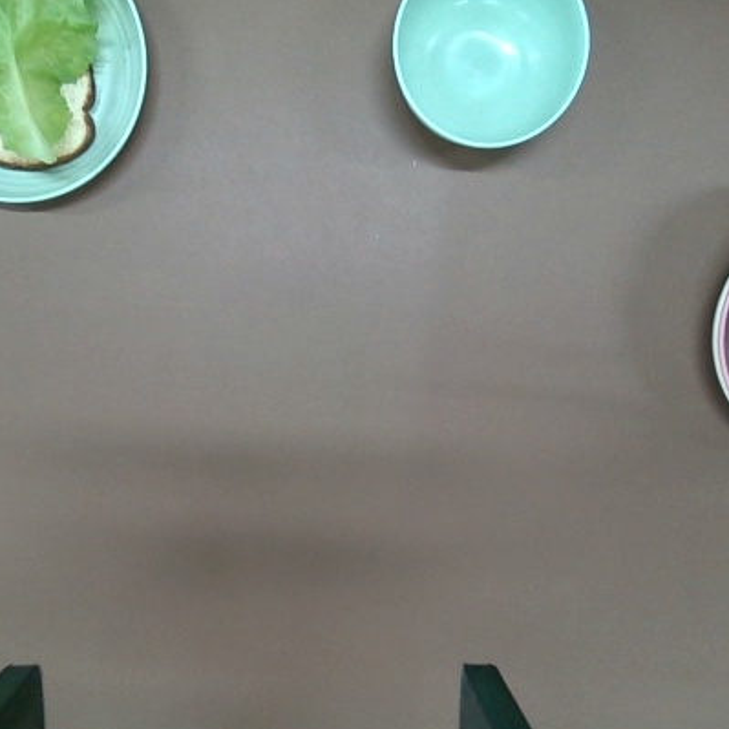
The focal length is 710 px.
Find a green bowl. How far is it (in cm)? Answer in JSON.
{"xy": [488, 39], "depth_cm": 51.8}
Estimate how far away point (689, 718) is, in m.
0.610
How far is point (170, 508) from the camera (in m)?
0.582
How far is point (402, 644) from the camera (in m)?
0.600
